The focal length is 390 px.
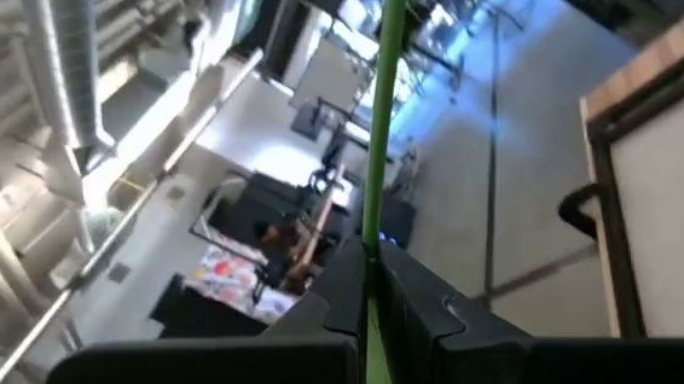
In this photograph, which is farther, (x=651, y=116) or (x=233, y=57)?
(x=233, y=57)

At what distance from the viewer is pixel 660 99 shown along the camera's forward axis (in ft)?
2.13

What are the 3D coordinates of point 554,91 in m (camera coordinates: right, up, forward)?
(1.446, 0.688, 2.675)

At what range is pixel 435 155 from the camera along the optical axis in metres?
4.25

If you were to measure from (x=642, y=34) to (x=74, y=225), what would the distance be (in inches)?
176.69

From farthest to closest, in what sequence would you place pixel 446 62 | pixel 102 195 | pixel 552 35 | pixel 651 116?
pixel 446 62 → pixel 102 195 → pixel 552 35 → pixel 651 116

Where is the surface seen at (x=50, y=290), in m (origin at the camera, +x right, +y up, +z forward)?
(-2.717, -0.917, 3.552)

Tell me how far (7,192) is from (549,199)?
160.40 inches

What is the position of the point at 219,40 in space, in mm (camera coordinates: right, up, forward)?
(-1339, 1654, 4226)

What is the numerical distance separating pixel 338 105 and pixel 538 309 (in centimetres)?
294.2

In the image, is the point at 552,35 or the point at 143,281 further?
the point at 143,281

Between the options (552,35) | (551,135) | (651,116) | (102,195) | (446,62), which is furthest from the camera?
(446,62)

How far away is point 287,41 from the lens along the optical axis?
14.787 ft

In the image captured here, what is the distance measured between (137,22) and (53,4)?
1.56m

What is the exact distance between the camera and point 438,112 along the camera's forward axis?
16.085 ft

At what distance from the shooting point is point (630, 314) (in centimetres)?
51.7

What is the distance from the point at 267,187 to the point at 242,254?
2.190ft

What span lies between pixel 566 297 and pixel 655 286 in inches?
54.46

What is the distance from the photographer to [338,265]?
89 millimetres

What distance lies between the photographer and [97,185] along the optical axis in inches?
132.30

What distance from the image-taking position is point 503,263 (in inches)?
88.82

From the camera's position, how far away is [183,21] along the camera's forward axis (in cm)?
385.9

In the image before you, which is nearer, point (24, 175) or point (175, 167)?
point (24, 175)
